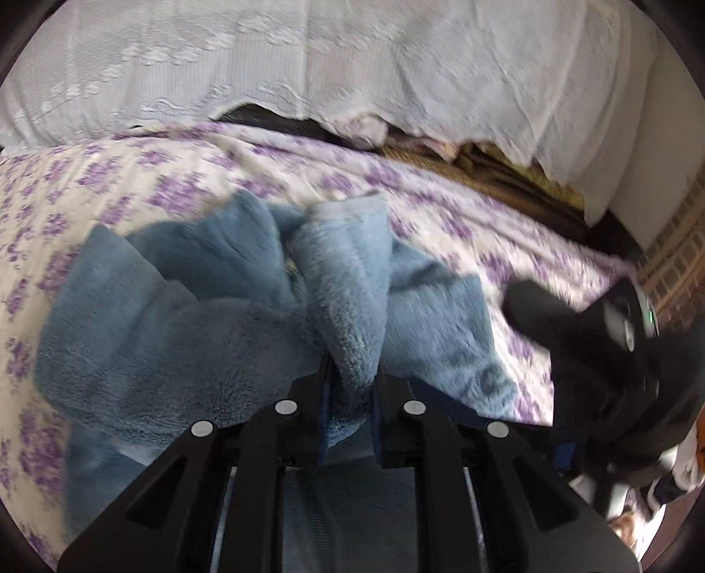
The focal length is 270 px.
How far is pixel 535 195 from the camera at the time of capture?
0.52 meters

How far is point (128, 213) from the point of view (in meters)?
0.20

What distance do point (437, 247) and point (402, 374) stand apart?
169 millimetres

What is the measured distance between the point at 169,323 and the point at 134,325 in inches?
1.08

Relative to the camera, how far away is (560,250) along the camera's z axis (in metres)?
0.35

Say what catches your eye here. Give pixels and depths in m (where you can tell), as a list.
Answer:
- fluffy blue fleece garment (185, 335): 0.143 m
- white lace cover (353, 62)

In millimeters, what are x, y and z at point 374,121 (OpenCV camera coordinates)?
(46, -299, 417)

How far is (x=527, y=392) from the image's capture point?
22.8 cm

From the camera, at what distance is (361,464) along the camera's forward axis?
0.14m

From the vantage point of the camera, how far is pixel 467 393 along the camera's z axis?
0.19 meters

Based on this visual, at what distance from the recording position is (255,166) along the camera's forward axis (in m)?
0.29

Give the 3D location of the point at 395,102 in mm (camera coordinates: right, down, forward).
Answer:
(79, -320, 381)

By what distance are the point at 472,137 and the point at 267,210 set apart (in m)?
0.42

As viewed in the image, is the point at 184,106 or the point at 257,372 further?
the point at 184,106

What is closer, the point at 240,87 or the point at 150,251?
the point at 150,251

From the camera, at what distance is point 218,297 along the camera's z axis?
185mm
